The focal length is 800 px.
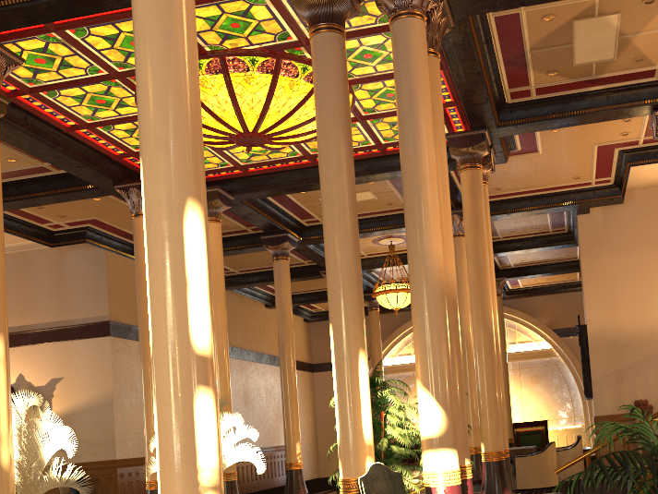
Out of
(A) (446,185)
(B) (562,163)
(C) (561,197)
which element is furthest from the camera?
(C) (561,197)

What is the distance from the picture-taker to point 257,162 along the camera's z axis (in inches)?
574

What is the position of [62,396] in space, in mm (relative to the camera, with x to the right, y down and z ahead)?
(-5742, 3302, 18191)

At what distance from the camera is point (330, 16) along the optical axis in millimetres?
8530

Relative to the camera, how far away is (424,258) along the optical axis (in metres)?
7.71

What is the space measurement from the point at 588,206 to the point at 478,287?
616 centimetres

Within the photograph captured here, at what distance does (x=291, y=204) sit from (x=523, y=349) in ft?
47.5

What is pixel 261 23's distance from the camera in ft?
33.1

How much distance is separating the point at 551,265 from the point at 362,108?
44.9 ft

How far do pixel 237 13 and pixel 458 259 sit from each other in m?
8.36

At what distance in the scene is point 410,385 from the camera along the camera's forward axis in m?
29.4

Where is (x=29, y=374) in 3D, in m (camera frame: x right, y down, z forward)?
(-6.52, 2.86, 18.54)

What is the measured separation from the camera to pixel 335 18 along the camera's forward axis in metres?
8.54

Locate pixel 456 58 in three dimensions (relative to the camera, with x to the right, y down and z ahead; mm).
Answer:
(1574, -2317, 10419)

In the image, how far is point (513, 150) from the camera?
47.6ft

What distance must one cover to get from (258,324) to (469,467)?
61.1 ft

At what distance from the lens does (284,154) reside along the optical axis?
46.7 ft

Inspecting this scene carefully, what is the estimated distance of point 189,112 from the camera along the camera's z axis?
4.86 metres

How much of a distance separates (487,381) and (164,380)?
8.26m

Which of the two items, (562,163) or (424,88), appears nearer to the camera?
(424,88)

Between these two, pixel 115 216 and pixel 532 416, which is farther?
pixel 532 416

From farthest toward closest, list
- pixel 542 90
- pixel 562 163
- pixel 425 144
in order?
1. pixel 562 163
2. pixel 542 90
3. pixel 425 144

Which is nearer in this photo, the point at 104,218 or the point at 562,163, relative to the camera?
the point at 562,163
